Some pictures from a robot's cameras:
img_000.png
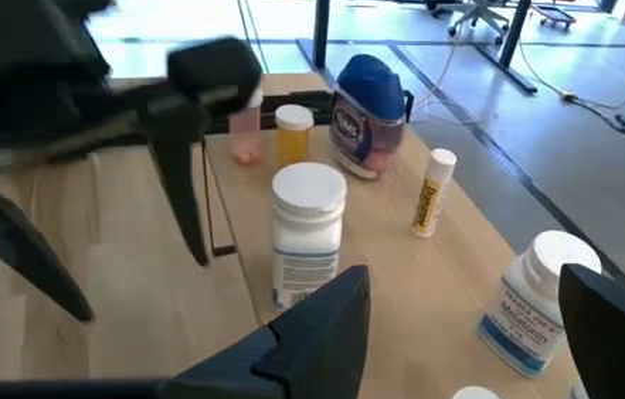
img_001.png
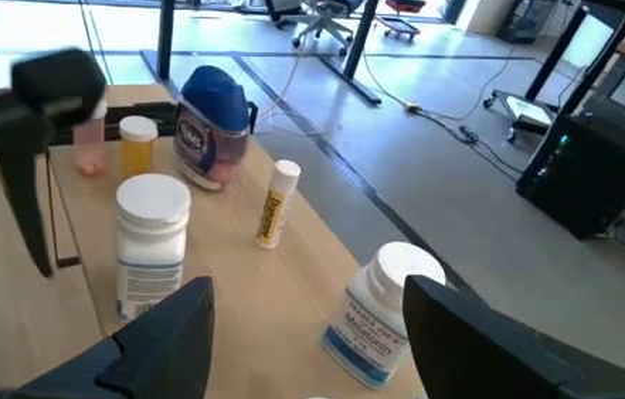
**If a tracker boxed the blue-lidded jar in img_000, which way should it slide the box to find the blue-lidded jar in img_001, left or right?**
left

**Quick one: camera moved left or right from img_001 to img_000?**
left

